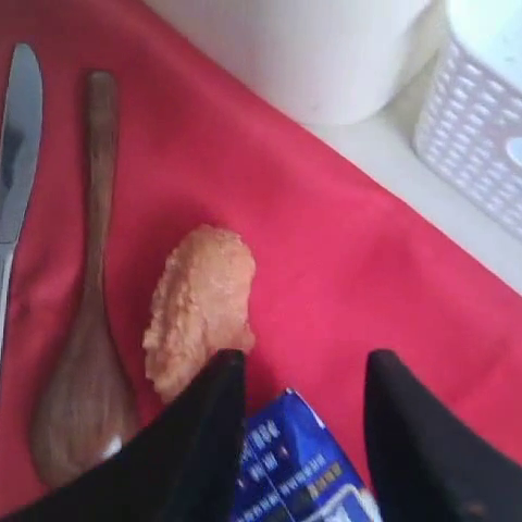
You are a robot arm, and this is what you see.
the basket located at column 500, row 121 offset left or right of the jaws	Right: 7.2 centimeters.
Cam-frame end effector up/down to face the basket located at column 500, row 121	Up.
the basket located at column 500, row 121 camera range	19.2 centimeters.
